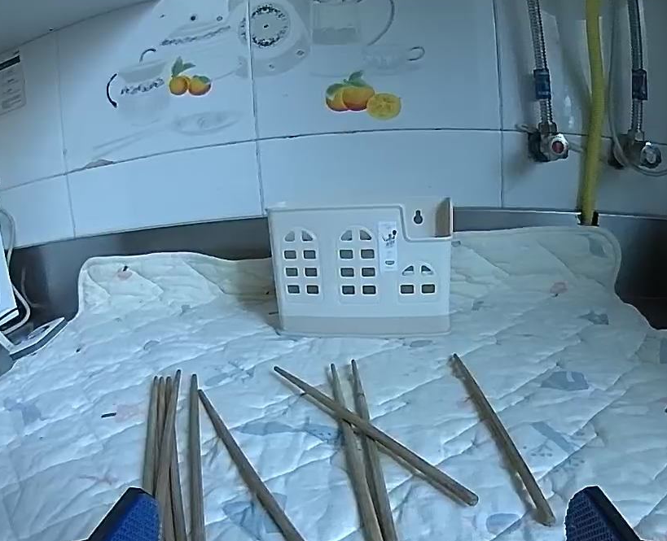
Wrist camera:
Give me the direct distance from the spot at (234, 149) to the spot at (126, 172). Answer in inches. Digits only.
7.0
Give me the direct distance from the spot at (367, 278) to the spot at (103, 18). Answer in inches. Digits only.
22.9
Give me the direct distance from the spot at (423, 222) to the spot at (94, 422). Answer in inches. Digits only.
15.5
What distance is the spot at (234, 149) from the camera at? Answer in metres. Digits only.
0.683
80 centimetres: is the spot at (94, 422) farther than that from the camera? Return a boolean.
False
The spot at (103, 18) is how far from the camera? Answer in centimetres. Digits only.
65.0
